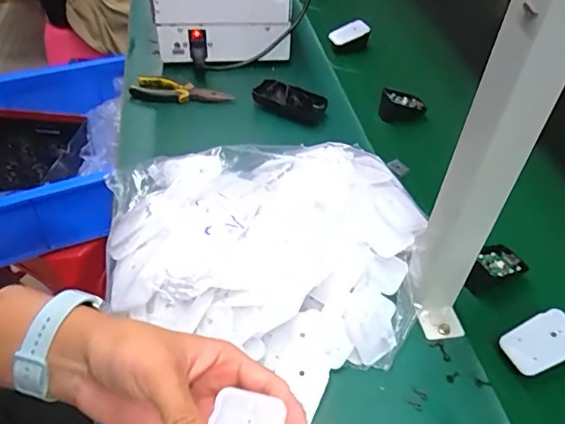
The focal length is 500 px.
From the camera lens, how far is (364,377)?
0.451 m

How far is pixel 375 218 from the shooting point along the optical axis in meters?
0.532

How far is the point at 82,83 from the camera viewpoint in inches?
42.98

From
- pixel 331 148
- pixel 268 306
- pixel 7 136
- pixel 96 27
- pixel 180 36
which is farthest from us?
pixel 96 27

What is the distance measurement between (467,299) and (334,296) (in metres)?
0.156

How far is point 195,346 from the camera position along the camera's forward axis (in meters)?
0.326

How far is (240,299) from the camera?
45.8 centimetres

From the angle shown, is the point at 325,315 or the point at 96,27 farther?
the point at 96,27

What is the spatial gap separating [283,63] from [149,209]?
0.414 m

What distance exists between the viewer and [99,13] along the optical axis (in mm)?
1430

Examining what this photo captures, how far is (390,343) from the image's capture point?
1.518 feet

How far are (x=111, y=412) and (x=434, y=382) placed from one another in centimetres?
28.3

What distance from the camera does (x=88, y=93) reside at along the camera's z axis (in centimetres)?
108.9

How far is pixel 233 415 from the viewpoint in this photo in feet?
0.929

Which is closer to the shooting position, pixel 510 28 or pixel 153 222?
pixel 510 28

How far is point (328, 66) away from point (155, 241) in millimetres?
505

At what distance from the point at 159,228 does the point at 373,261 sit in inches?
8.96

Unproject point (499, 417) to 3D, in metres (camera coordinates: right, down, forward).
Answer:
(0.189, 0.179, 0.433)

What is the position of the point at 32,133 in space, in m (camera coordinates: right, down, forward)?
(-0.519, -0.163, 1.042)

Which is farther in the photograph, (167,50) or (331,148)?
(167,50)

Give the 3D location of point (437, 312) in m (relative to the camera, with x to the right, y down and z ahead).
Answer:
(0.156, 0.102, 0.504)

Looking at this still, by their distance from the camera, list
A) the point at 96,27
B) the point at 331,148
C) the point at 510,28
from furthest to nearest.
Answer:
the point at 96,27 > the point at 331,148 > the point at 510,28

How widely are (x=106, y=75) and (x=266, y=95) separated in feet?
1.624
